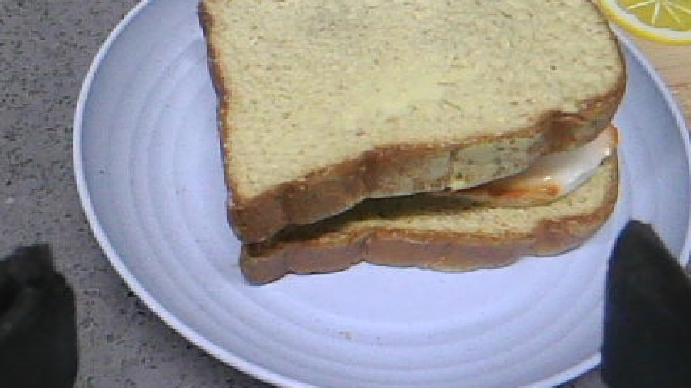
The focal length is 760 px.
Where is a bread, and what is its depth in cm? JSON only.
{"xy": [411, 76], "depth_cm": 25.3}
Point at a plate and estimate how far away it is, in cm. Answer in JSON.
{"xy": [364, 337], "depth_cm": 24.7}
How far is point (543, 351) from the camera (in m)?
0.24
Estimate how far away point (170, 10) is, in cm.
31.5
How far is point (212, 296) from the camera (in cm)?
24.7
